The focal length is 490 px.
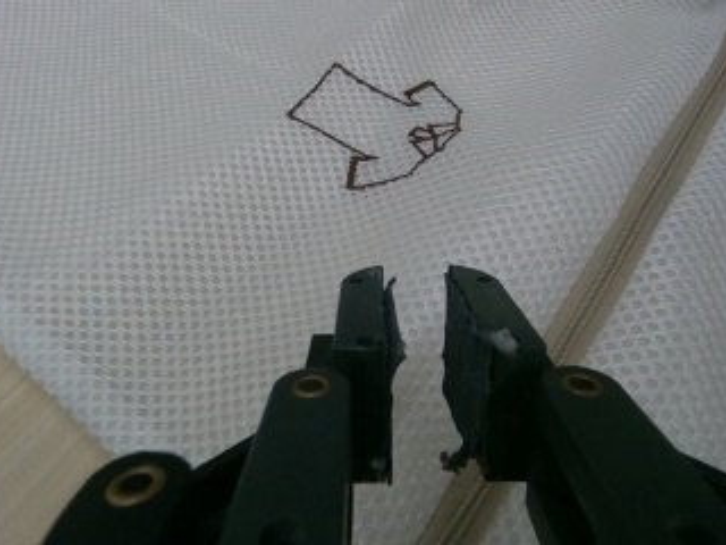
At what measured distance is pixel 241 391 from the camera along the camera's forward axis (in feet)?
0.47

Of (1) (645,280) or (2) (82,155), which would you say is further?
(2) (82,155)

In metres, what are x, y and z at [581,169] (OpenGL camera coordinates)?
(0.077, 0.036, -0.170)

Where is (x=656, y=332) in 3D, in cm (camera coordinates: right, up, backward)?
(8.6, -1.8, -14.0)

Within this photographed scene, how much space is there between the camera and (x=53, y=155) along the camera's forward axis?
0.20 m

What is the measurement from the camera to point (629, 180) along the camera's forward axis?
168 millimetres

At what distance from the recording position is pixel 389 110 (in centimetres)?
20.2

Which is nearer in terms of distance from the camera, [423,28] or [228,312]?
[228,312]

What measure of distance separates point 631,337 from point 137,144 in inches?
7.63

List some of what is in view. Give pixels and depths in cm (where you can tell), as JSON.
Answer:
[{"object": "zipper", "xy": [631, 228], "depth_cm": 15.9}, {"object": "mesh", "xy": [125, 171]}]

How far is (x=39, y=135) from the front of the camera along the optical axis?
0.679 feet

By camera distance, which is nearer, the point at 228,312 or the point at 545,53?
the point at 228,312

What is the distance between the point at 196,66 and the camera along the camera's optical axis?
0.22 metres

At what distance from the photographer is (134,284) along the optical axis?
0.17 metres

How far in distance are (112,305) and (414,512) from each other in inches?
4.53

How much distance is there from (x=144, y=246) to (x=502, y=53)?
0.541 feet

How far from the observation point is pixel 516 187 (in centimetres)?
16.9

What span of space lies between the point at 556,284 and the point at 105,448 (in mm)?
140
